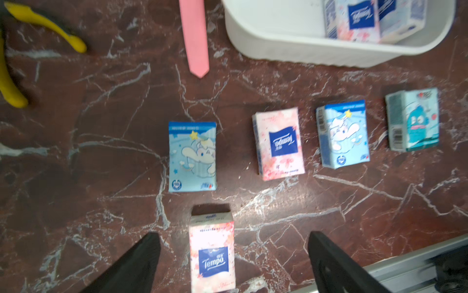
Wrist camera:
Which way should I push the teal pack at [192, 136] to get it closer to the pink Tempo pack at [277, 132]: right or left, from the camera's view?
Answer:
Right.
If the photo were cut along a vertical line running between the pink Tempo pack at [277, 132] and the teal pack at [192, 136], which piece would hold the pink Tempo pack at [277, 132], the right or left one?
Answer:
Right.
